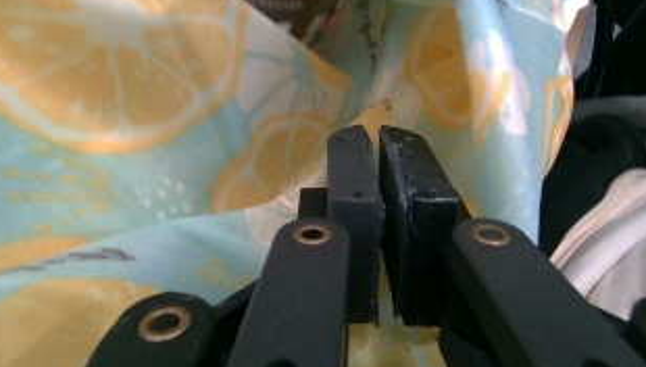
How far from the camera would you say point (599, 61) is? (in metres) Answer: 0.339 m
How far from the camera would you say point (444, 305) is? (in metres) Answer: 0.083 m
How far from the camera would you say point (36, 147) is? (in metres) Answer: 0.105 m
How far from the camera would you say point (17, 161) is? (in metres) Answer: 0.102 m
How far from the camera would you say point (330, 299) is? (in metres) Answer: 0.061 m
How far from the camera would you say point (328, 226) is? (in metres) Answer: 0.076 m
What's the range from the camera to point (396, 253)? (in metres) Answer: 0.084 m
